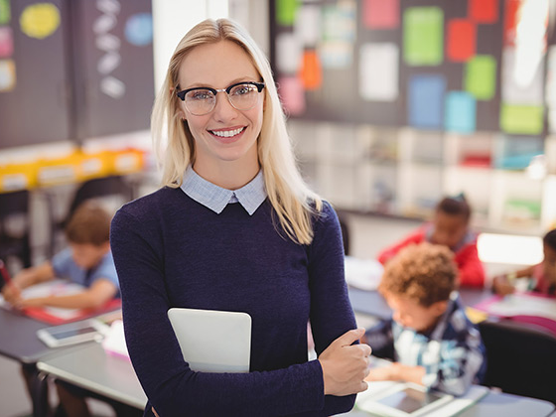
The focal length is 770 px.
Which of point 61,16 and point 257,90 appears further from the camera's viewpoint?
point 61,16

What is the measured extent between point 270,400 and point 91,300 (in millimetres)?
1887

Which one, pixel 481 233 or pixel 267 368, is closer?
pixel 267 368

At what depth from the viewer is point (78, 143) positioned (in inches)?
250

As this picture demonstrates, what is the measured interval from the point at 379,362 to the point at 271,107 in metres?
1.29

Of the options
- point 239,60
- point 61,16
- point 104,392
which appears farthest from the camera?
point 61,16

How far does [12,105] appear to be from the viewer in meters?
5.88

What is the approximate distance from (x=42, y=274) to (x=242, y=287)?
92.1 inches

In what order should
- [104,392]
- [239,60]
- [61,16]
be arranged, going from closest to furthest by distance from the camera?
[239,60]
[104,392]
[61,16]

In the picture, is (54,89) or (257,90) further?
(54,89)

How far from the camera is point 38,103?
6.04 m

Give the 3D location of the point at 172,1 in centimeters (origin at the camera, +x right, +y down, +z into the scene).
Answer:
(-89, -175, 649)

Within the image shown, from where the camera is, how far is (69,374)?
2.51 m

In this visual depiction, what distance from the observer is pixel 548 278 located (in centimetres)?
337

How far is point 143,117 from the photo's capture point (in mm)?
6792

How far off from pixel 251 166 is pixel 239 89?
171 millimetres

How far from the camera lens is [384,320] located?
110 inches

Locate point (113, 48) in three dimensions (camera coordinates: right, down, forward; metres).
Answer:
(-1.38, -1.35, 6.45)

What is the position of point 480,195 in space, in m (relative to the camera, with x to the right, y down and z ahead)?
(1.79, -0.12, 6.77)

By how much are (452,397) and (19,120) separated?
4602mm

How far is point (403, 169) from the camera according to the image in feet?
23.2

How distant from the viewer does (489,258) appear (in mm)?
6016

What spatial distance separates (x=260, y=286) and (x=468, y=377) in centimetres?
114
